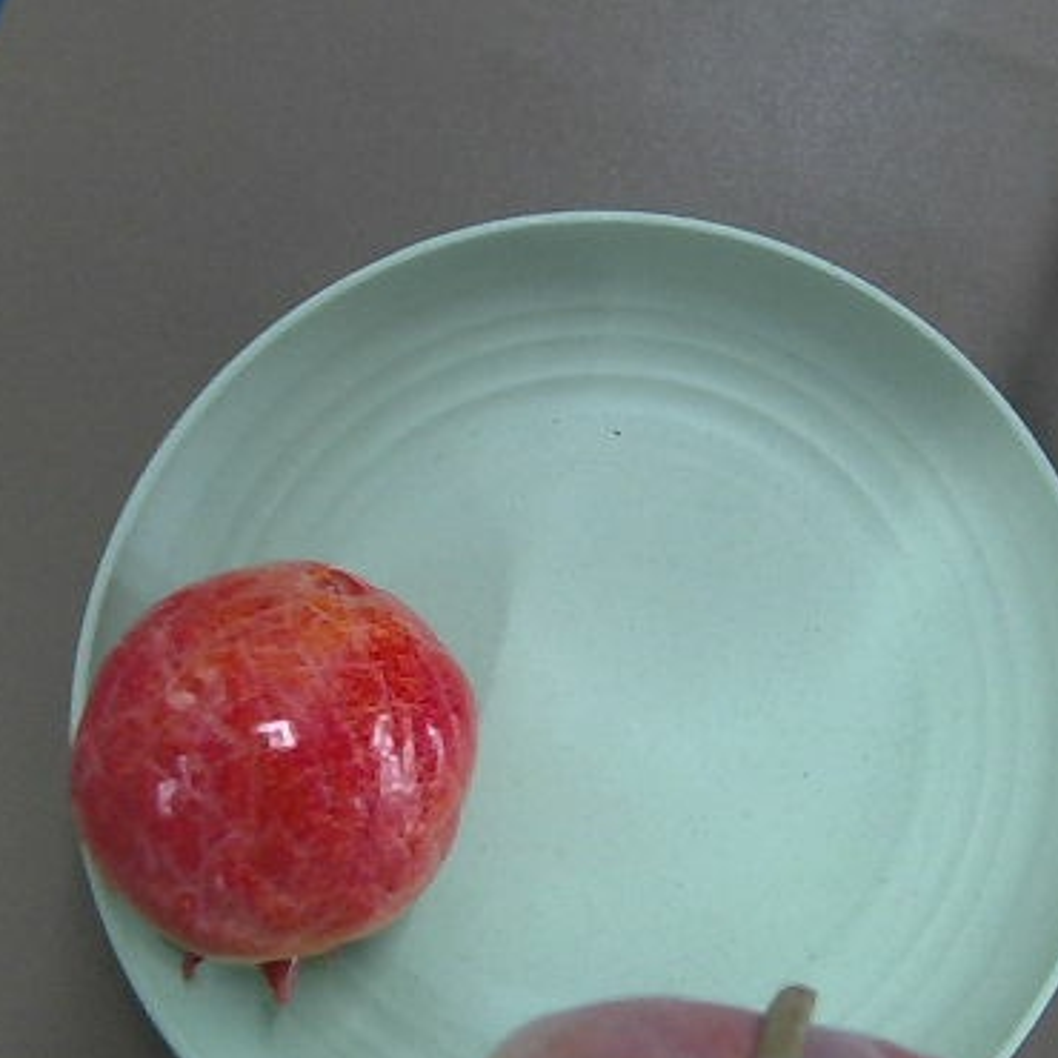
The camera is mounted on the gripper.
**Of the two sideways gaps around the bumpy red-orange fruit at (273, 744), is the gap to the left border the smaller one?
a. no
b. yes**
b. yes

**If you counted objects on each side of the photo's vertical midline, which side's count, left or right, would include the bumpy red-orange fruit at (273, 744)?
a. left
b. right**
a. left

